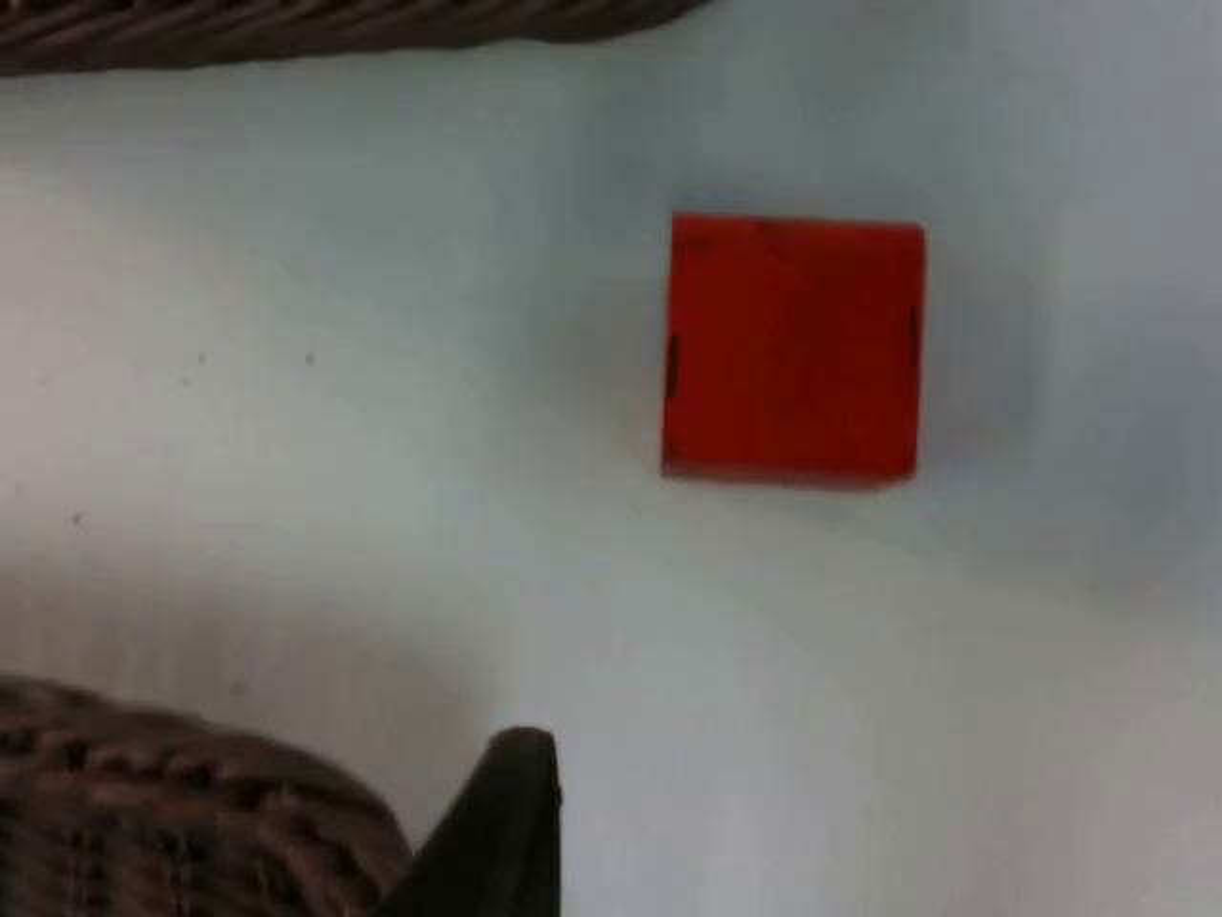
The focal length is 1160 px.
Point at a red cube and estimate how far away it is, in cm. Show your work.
Position in the image: (795, 314)
Edges: (668, 344), (918, 356)
Size in the image = √((918 − 668)² + (356 − 344)²) = 250 px
Actual size ≈ 4.9 cm
Depth = focal length × actual size ÷ size in the image = 1160 × 4.9 ÷ 250 = 22.7 cm
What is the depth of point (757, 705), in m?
0.27
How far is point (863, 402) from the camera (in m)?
0.23
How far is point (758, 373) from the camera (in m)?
0.23
